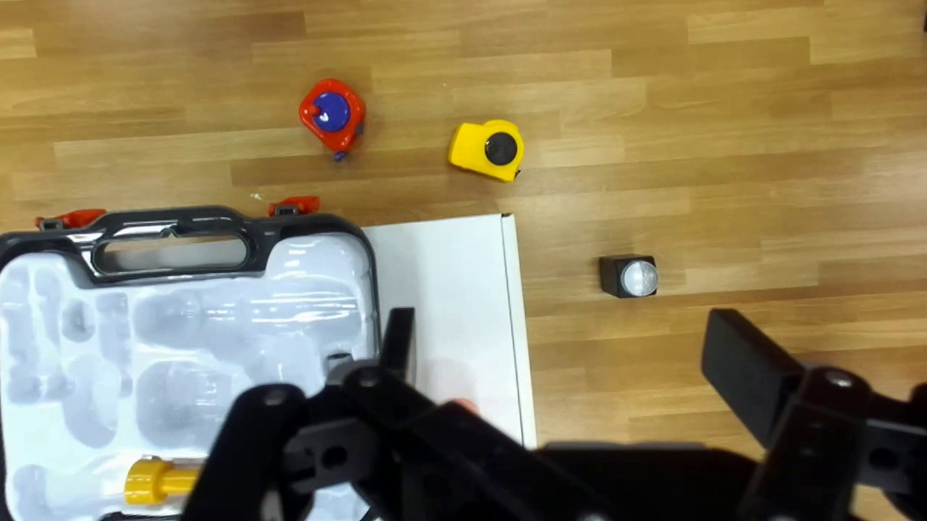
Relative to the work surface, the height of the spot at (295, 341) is twelve centimetres.
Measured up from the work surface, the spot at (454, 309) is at ten centimetres.
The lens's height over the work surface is fifty-one centimetres.
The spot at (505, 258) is ten centimetres above the work surface.
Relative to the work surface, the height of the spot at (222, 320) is twelve centimetres.
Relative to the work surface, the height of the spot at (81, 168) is zero centimetres.
